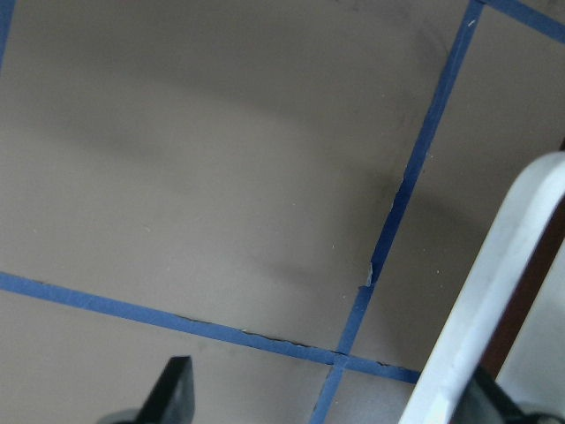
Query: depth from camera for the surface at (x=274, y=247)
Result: 25.1 cm.
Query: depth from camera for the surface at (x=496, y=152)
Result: 26.2 cm.
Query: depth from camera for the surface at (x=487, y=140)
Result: 25.9 cm.
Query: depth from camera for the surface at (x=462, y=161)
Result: 25.9 cm.
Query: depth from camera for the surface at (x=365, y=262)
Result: 26.3 cm.
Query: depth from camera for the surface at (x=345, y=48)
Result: 23.2 cm.
